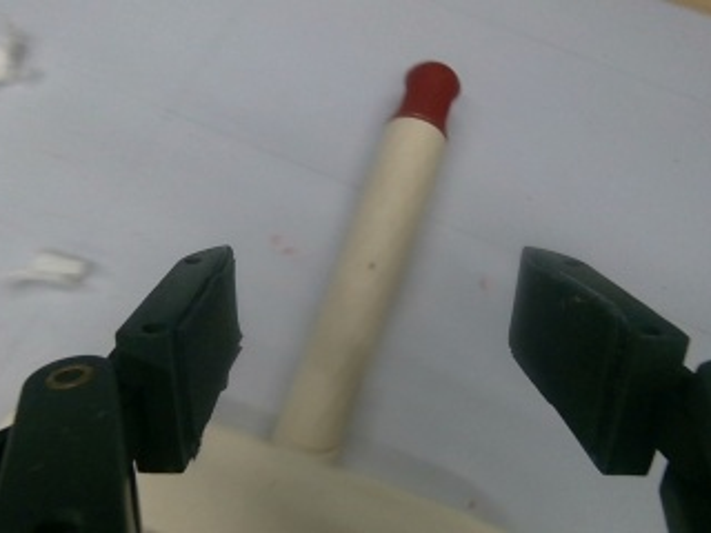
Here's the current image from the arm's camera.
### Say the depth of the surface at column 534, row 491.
about 15.3 cm

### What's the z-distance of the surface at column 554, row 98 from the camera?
about 20.4 cm

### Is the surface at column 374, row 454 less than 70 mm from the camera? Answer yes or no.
no

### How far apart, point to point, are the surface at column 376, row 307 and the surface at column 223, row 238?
about 5.9 cm

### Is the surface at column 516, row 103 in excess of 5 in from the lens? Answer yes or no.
yes

